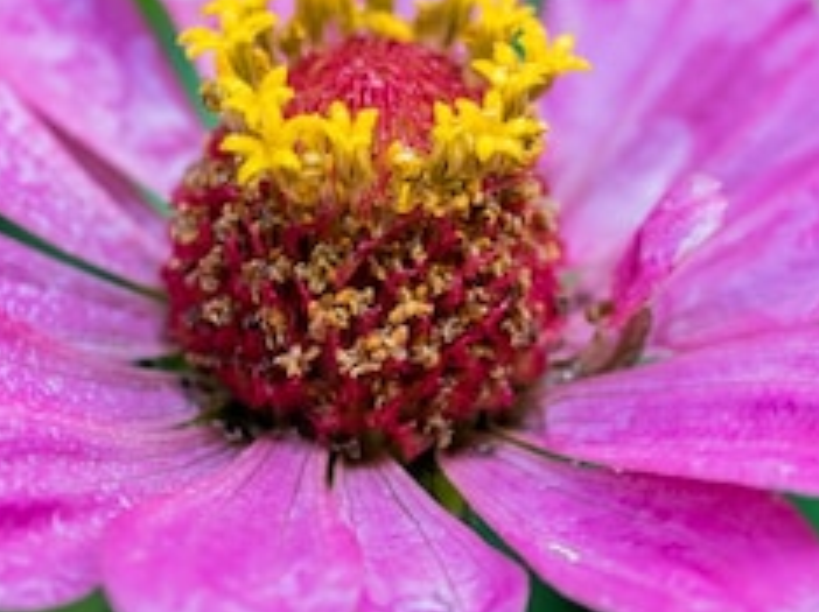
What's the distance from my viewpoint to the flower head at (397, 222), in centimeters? About 20 cm.
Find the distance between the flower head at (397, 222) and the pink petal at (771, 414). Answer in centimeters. About 3 cm.
